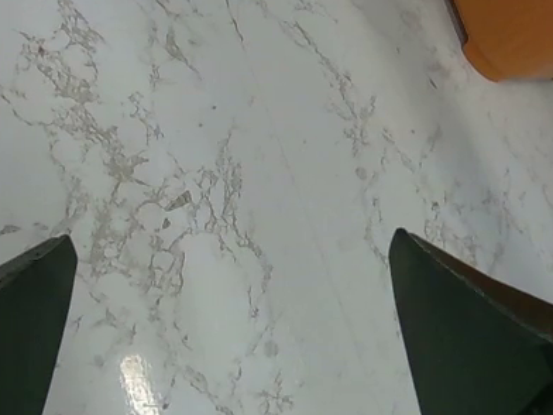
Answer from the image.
So how far away from us is the spot at pixel <318, 116> in this picture? Don't use digits. Answer: Five hundred twenty-nine millimetres.
Give me the range from the camera to the spot at pixel <318, 333>. Don't use digits. Answer: Four hundred sixty-four millimetres.
Which one is more distant from the lens: the spot at pixel <517, 133> or the spot at pixel <257, 146>? Answer: The spot at pixel <517, 133>.
how far away is the spot at pixel <457, 229> from the camera in this shot
Don't use digits. Answer: Five hundred eighty-eight millimetres.
please estimate depth for the spot at pixel <253, 338>
Don't use digits. Answer: Four hundred thirty-one millimetres.
What depth does the camera see the spot at pixel <133, 216> at? Don't use digits. Answer: Four hundred four millimetres.
What is the true 3D distance from the spot at pixel <253, 338> to the spot at pixel <133, 216>? Don't use digits. Answer: One hundred thirty-one millimetres.
